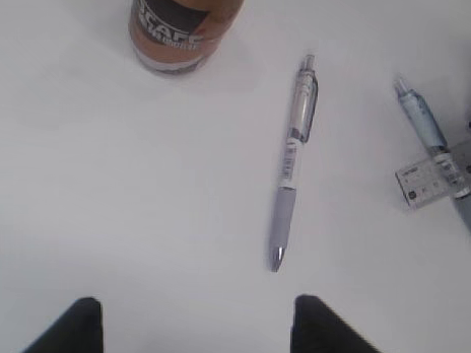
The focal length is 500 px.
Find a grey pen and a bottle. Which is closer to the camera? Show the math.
Grey pen: at (303, 112), depth ≈ 32.1 cm
Bottle: at (183, 14), depth ≈ 23.3 cm
Compare the depths: 23.3 < 32.1
Answer: bottle
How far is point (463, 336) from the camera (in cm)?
33.4
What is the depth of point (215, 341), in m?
0.298
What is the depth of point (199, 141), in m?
0.308
